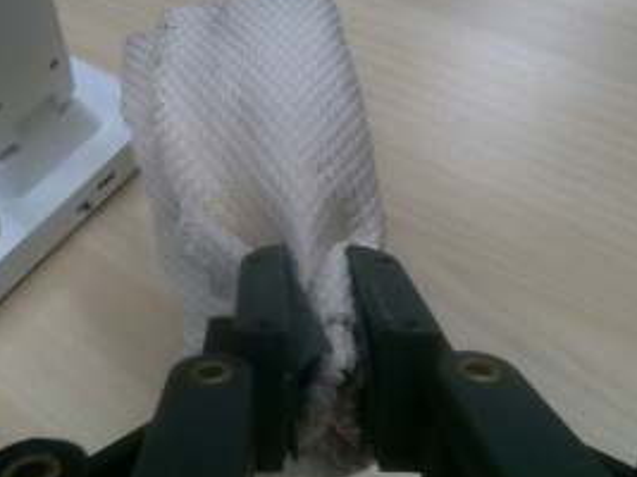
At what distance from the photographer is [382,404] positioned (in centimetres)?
7.3

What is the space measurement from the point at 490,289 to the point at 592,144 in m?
0.09

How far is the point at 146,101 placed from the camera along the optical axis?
4.60 inches

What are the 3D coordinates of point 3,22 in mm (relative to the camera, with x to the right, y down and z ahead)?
(-83, -57, 130)

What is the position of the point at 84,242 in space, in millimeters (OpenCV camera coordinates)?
(-87, 1, 185)

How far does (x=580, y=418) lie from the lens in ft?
0.53

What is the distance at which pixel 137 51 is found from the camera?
0.424ft

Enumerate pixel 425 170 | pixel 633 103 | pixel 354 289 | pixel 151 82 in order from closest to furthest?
pixel 354 289 < pixel 151 82 < pixel 425 170 < pixel 633 103

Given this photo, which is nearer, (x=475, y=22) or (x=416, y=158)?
(x=416, y=158)

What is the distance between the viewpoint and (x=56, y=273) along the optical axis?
0.18 meters

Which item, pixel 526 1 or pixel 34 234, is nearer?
pixel 34 234

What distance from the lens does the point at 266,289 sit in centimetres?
7.6

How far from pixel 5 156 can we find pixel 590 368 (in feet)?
0.66

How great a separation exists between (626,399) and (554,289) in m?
0.04

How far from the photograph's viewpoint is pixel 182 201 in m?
0.10

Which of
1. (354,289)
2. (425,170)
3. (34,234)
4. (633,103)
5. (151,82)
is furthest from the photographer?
(633,103)

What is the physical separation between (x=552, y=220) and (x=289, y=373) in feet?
0.53

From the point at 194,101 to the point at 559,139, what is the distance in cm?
17.0

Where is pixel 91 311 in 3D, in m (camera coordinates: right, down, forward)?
(-0.078, 0.025, 0.170)

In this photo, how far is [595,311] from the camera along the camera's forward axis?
18.2cm

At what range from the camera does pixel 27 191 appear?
0.564ft

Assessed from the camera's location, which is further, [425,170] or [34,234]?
[425,170]

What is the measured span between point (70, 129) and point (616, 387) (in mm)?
199
